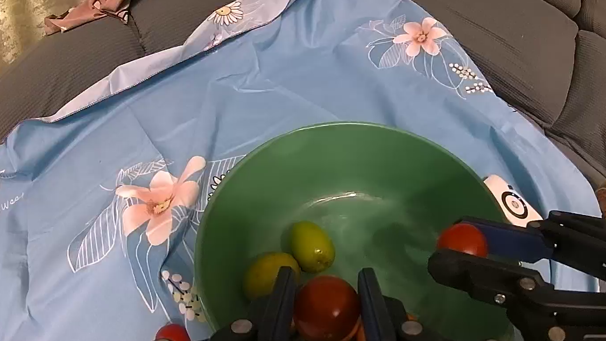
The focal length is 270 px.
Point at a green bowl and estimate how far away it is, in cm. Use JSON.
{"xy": [383, 190], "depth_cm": 24.7}
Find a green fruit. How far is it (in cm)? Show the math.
Pixel: (312, 246)
Edges: (296, 223), (325, 268)
Span in the image = √((325 - 296)² + (268 - 223)²) = 54 px
Physical span ≈ 4.3 cm
Distance from the camera = focal length · physical span / span in the image = 270 · 4.3 / 54 = 21.5 cm
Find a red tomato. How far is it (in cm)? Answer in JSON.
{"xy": [462, 236], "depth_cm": 12.2}
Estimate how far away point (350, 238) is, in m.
0.23
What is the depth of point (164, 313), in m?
0.18
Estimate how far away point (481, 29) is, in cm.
45.0
